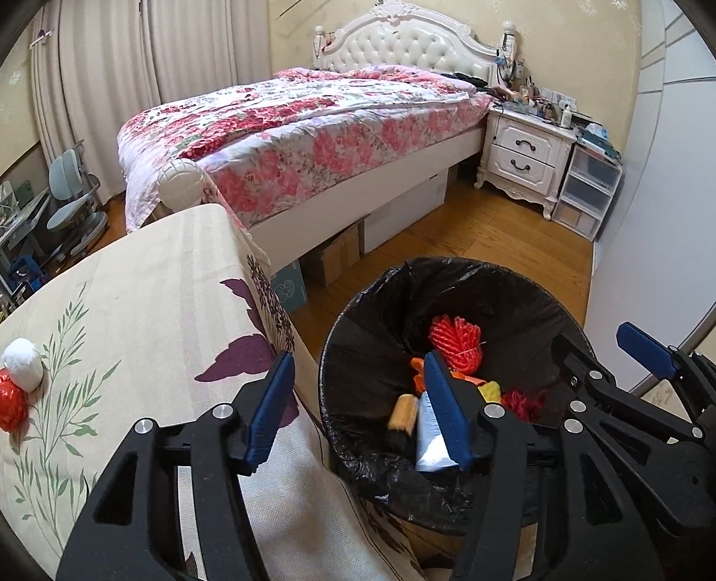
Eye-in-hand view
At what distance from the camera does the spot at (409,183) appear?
105.8cm
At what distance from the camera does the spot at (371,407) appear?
23.5cm
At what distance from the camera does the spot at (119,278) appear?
19.6cm
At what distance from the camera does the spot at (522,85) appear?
124.4cm
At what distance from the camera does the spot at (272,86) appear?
159.1cm
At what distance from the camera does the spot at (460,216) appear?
138.3cm
